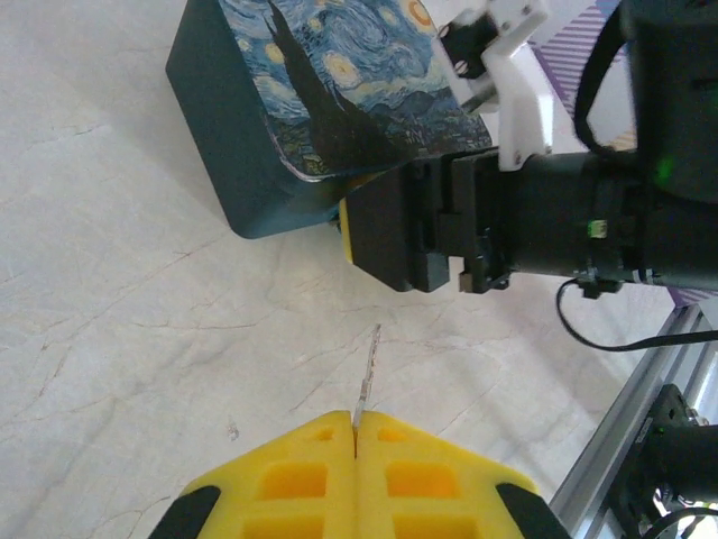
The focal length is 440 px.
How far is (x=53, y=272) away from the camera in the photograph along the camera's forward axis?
7.61 inches

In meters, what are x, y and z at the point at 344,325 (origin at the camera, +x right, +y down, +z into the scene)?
(-0.005, 0.033, 0.271)

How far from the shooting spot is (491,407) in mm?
318

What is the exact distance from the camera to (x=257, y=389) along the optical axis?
22.7 centimetres

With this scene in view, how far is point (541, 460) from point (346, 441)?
1.015ft

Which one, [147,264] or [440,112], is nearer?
[147,264]

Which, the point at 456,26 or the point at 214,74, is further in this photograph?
the point at 214,74

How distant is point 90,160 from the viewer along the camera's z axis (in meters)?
0.219

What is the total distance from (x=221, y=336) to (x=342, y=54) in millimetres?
165

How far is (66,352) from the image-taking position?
186 millimetres

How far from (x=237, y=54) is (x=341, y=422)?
0.590ft

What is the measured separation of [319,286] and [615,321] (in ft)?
1.189

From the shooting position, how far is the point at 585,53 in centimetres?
63.0

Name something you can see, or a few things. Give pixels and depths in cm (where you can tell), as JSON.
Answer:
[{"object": "starry-night tin", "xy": [303, 101], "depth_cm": 21.1}, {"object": "key", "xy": [369, 371]}]

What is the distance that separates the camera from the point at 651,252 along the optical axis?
15.6 cm

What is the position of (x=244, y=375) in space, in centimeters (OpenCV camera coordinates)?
(-5.6, 5.3, 22.5)

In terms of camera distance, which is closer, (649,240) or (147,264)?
(649,240)

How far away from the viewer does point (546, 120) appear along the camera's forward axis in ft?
0.608
